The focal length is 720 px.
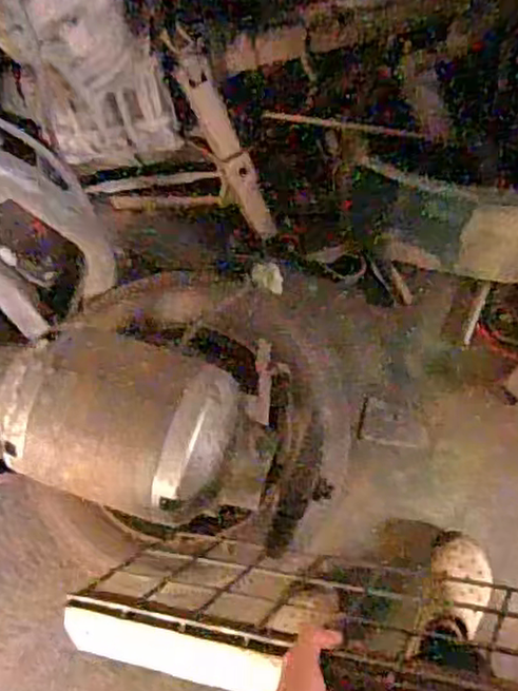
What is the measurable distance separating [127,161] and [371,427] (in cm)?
59.8

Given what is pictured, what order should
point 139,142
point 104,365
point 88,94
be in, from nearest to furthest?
point 104,365 → point 88,94 → point 139,142

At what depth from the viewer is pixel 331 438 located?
46.23 inches

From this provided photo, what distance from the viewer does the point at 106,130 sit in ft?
3.665

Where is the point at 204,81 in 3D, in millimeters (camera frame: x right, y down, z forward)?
(-84, -401, 1121)

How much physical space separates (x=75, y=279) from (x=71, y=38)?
418mm

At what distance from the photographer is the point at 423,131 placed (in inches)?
47.27

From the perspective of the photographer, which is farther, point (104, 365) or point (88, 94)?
point (88, 94)

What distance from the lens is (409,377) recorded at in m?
1.229

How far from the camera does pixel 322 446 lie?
1166mm

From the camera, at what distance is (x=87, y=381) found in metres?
0.637

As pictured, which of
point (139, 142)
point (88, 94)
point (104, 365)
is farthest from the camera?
point (139, 142)

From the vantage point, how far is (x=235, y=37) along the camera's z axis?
112.7cm

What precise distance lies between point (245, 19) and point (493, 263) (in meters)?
0.538

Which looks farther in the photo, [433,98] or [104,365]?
[433,98]

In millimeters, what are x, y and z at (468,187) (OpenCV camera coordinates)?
(342, -256, 1193)

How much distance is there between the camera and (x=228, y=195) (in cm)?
123.5

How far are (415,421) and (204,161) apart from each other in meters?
0.560

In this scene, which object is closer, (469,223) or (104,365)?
(104,365)

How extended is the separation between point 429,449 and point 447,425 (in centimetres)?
5.1

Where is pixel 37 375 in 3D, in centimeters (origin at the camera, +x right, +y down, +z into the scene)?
(-19.8, 2.7, 64.0)

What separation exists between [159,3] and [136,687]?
1.078m

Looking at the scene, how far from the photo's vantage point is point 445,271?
1222 mm
